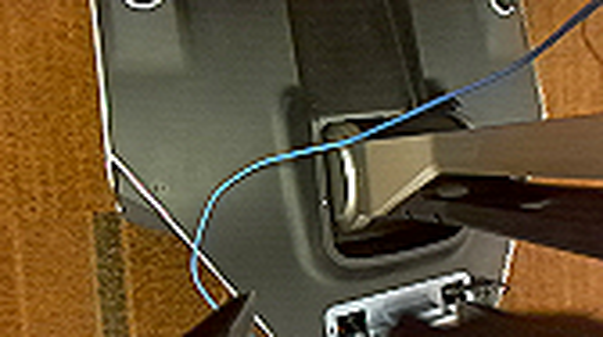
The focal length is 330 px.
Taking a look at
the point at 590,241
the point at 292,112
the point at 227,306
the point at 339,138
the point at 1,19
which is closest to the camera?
the point at 227,306

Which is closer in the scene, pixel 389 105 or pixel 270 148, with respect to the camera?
pixel 270 148

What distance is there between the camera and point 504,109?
20.42 inches

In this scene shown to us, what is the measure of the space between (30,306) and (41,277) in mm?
55

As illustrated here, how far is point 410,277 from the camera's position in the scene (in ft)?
1.416

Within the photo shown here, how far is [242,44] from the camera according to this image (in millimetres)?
406

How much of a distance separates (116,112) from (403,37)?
411 mm

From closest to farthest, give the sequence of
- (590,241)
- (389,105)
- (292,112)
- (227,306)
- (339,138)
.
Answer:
(227,306)
(590,241)
(339,138)
(292,112)
(389,105)

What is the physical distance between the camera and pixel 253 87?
40.0cm

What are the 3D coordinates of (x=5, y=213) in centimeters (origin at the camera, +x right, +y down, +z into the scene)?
(-53.1, 8.0, 58.3)

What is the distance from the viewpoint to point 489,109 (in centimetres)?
51.0

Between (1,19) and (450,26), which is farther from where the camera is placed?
(1,19)

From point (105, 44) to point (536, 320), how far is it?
0.439m

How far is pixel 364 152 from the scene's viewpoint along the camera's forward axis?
1.026 feet

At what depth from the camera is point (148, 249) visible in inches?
25.33

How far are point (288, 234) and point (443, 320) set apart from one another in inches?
9.48

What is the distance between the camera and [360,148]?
0.316 metres

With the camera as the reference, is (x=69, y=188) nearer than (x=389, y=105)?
No

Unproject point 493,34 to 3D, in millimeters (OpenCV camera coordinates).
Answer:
(312, -219, 528)

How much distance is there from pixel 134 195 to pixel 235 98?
160 millimetres

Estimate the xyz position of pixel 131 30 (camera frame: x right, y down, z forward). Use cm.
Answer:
(-19.7, -16.0, 37.6)

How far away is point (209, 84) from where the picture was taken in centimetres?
39.0

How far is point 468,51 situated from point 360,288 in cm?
39.7
